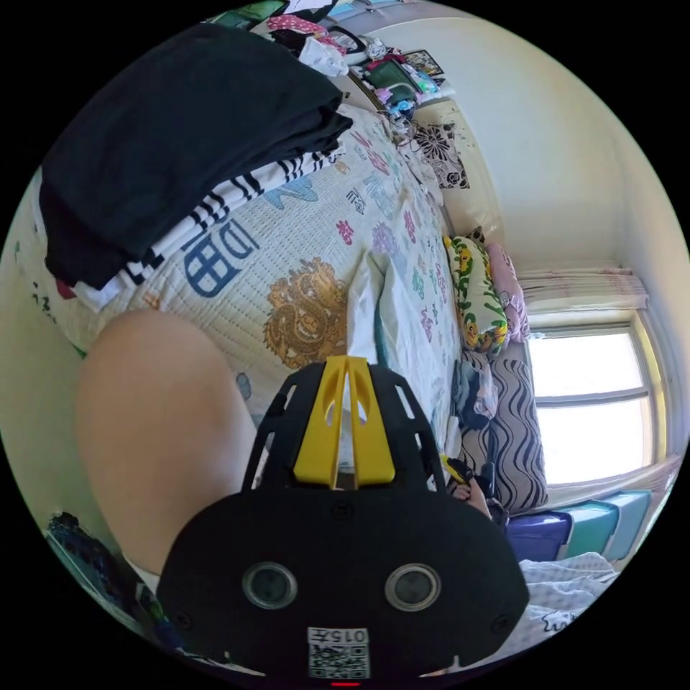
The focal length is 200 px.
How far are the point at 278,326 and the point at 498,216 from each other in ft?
9.924

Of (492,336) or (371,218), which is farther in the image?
(492,336)

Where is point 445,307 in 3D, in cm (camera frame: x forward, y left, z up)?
(113.1, -58.0, 26.6)

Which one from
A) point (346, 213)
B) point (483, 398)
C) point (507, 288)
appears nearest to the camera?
point (346, 213)

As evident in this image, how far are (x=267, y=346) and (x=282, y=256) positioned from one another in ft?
0.439

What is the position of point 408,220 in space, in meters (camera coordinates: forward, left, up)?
(0.767, -0.262, 0.586)

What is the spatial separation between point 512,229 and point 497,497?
3.040 meters

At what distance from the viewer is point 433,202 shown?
146.1 cm

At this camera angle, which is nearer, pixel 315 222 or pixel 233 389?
pixel 233 389

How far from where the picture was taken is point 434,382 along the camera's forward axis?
0.788 metres

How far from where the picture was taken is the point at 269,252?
250mm

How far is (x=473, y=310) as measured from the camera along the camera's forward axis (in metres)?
1.494

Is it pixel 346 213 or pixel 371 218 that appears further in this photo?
pixel 371 218

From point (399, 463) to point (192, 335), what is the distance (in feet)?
0.616

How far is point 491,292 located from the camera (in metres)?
1.472

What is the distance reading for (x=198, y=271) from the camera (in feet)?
0.577

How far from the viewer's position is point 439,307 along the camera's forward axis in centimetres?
98.5

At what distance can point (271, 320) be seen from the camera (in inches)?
9.96

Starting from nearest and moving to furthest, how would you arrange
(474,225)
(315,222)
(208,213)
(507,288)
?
(208,213), (315,222), (507,288), (474,225)

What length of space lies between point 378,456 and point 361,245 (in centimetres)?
47.7

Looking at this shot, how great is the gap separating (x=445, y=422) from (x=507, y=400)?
2.644 feet

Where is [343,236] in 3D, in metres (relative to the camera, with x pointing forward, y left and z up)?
(0.390, 0.013, 0.246)

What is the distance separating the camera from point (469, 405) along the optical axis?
1157 millimetres
